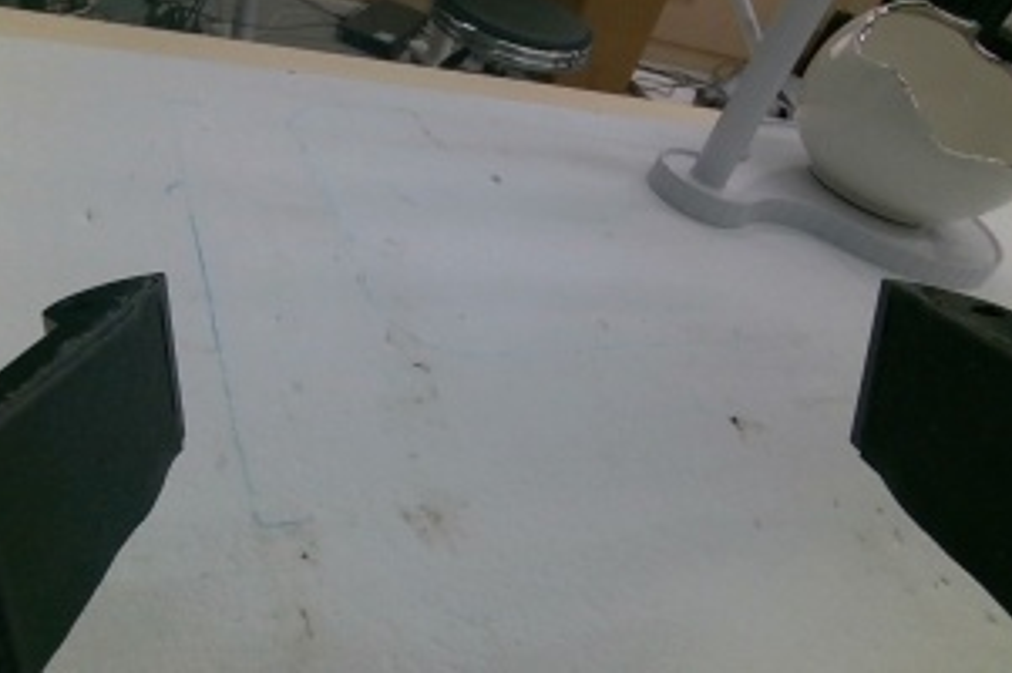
<question>To fix the centring error on the white egg-shaped bowl at (932, 139), should the camera be rotated right or left?</question>
<answer>right</answer>
<question>Facing the lens head-on, would the white egg-shaped bowl at (932, 139) be off to your left or right?</question>
<answer>left</answer>
